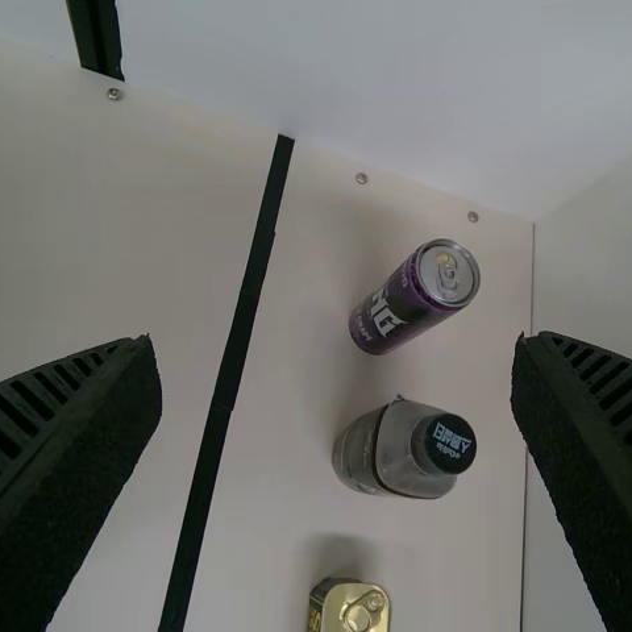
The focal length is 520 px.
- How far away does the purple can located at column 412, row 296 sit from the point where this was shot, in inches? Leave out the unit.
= 15.2
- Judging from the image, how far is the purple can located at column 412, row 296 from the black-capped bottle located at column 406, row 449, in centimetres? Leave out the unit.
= 11.1
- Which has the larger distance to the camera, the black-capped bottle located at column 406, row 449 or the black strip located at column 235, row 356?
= black strip
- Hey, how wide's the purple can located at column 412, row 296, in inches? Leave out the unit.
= 2.1
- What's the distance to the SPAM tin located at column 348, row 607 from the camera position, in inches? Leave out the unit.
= 15.3
